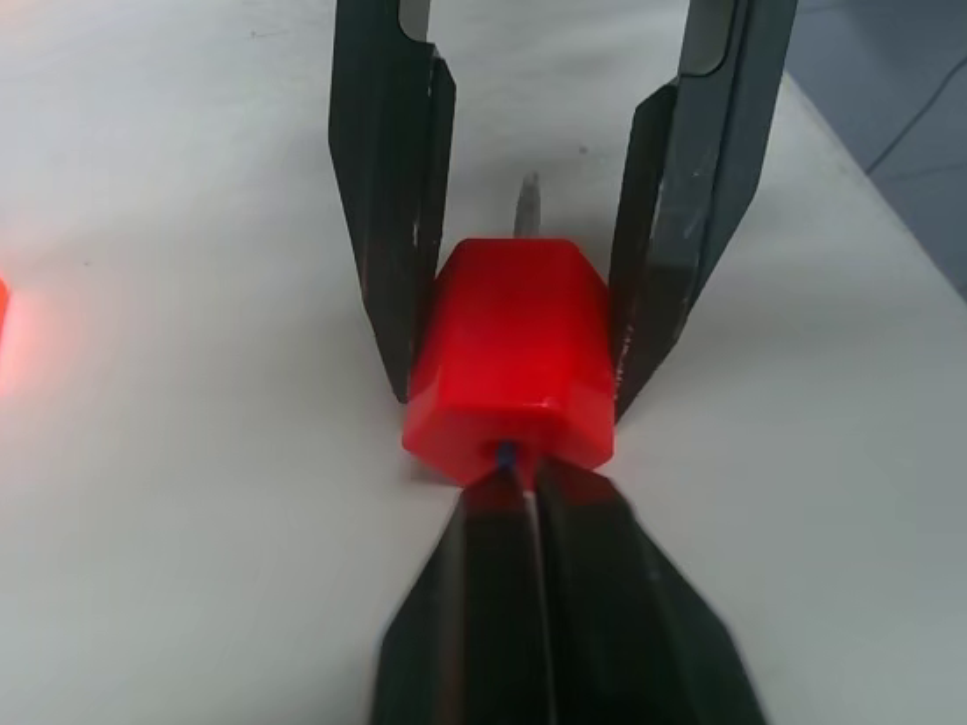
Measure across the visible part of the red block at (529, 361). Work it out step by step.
True span ≈ 2.9 cm
Edge pixels: (418, 359), (613, 364)
Span in pixels = √((613 − 418)² + (364 − 359)²) = 195 px
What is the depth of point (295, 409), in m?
0.12
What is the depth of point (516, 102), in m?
0.16
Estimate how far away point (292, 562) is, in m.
0.11
